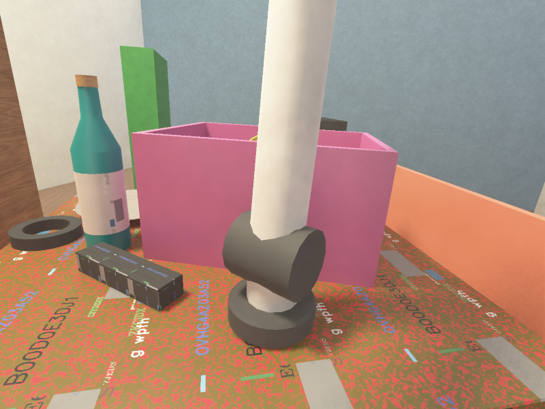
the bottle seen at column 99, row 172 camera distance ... 491 mm
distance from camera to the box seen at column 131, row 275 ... 421 mm
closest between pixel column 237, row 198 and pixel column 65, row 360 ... pixel column 65, row 360
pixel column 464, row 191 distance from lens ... 652 mm
